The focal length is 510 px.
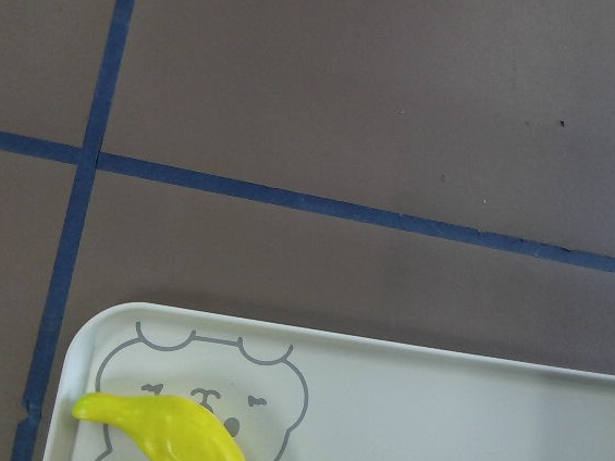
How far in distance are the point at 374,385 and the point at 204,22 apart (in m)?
0.234

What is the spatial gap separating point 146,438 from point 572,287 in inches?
10.66

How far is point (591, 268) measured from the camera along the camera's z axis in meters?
0.333

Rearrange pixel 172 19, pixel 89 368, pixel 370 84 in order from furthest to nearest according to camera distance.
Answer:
pixel 370 84 > pixel 172 19 > pixel 89 368

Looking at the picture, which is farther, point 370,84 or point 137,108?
point 370,84

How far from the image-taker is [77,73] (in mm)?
278

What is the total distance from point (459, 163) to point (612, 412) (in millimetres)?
187

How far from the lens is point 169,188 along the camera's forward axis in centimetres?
28.3

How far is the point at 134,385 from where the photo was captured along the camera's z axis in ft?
0.886

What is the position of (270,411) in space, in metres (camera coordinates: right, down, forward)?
(-0.021, 0.101, 0.283)

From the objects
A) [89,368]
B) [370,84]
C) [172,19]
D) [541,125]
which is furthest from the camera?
[541,125]

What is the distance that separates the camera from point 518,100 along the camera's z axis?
13.07 inches

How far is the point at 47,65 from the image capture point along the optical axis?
0.905 feet

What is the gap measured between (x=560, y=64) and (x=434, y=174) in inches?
4.81

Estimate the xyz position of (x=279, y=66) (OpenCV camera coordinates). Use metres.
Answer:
(-0.017, -0.098, 0.302)

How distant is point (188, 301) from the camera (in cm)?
28.1

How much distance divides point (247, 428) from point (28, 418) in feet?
0.370

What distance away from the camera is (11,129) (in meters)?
0.270

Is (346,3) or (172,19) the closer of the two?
(172,19)

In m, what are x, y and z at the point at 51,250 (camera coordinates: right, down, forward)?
(-0.136, 0.011, 0.269)

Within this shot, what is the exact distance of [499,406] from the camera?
12.17 inches

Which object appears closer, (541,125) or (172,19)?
(172,19)

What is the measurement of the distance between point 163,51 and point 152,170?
69 mm
